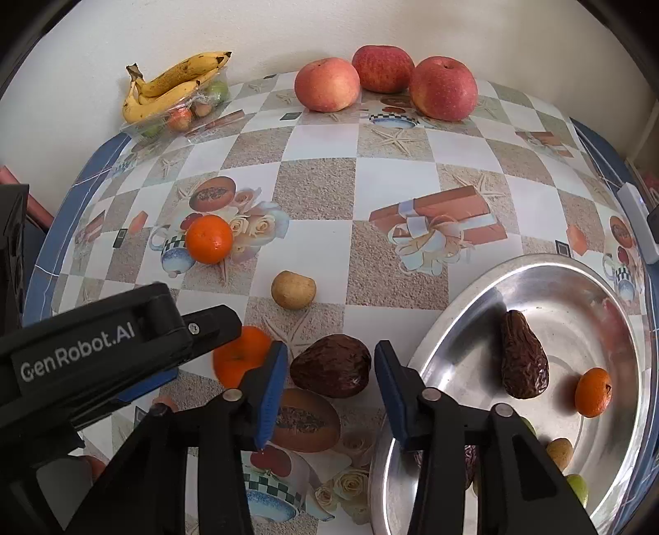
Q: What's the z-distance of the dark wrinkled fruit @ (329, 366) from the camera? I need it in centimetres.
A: That's 12.2 cm.
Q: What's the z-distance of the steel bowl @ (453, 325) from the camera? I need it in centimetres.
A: That's 11.6 cm.
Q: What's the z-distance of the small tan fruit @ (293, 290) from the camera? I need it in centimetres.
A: That's 14.8 cm.
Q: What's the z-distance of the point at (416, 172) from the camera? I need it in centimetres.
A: That's 18.6 cm.
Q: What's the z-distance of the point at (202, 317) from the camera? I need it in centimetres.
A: That's 9.8 cm.
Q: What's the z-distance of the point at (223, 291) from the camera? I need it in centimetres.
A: That's 17.8 cm.
